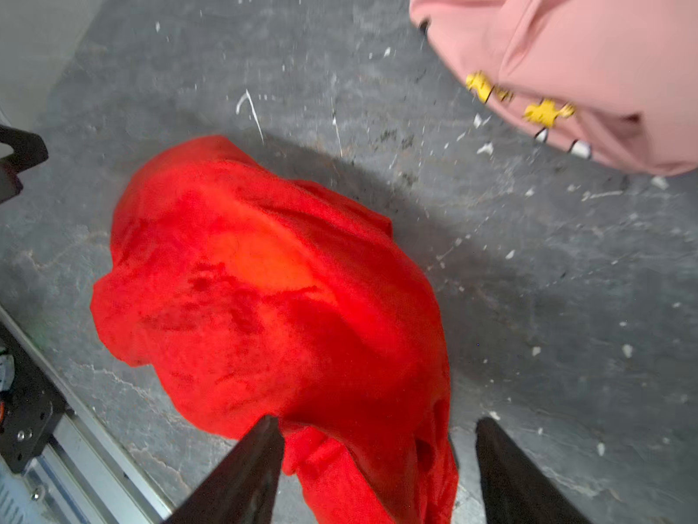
Input: Left/right offset of the red cloth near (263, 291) with respect to the end effector?
Output: left by 60mm
Input: Looking through the gripper camera, what's the vertical distance between the gripper's aim line and the red cloth?
Output: up by 3mm
Input: What is the projected distance from the fingertips to the red cloth along the approach direction?
Output: 72mm
